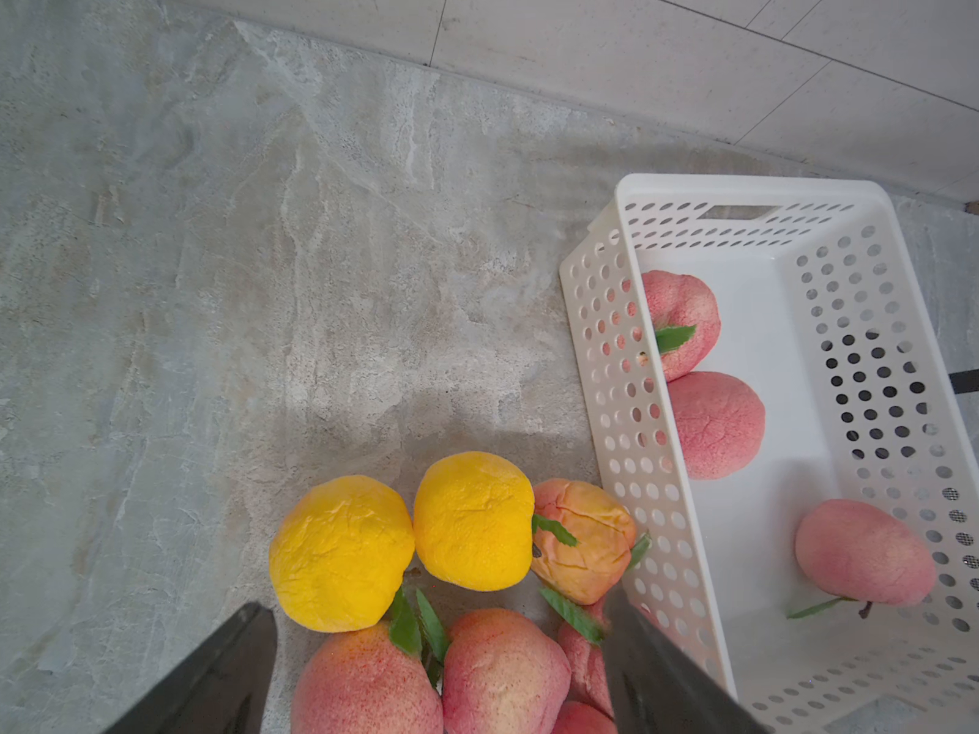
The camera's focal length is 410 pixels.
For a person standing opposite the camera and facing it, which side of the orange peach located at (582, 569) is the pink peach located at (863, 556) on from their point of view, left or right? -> left
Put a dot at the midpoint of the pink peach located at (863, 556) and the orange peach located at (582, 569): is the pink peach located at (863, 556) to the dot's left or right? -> right
